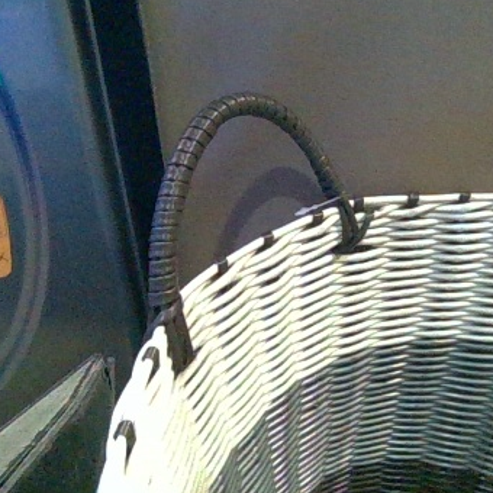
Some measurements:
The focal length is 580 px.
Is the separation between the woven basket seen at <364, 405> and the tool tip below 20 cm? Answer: No
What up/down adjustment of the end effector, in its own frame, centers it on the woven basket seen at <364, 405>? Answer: Down 25.2 cm
